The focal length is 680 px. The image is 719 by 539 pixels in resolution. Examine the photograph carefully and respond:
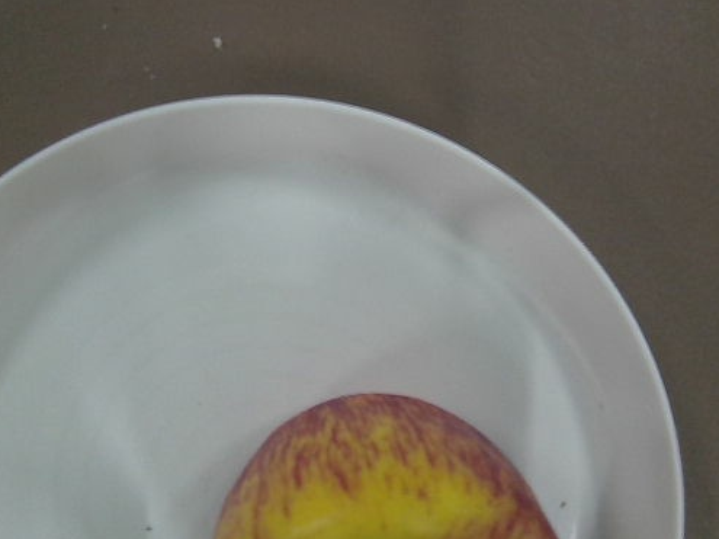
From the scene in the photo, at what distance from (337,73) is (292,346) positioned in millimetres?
66

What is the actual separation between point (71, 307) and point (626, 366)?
0.413 ft

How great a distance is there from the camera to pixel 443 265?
0.159m

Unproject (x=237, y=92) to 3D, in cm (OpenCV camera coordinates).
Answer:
(-2.9, -4.2, 16.0)

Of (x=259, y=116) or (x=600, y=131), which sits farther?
(x=600, y=131)

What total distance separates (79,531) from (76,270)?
62 mm

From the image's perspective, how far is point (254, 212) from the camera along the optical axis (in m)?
0.156

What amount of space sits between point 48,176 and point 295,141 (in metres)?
0.053

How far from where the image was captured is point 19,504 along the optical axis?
15.6cm

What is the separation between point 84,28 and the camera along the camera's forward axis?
6.16 inches

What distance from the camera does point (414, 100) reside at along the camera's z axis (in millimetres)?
162

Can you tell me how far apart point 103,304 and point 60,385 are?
2.2 centimetres

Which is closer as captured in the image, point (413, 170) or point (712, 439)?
point (413, 170)

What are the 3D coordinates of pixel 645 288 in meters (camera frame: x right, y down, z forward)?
(0.070, 0.005, 0.168)

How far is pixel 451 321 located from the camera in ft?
0.526

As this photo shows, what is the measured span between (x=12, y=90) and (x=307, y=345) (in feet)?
0.300

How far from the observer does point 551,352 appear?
15.9 centimetres

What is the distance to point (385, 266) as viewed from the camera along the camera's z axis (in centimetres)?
15.9

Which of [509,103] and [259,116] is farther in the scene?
[509,103]

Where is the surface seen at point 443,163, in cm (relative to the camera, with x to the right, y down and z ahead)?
(1.8, -2.3, 14.7)

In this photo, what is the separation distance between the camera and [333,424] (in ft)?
0.463
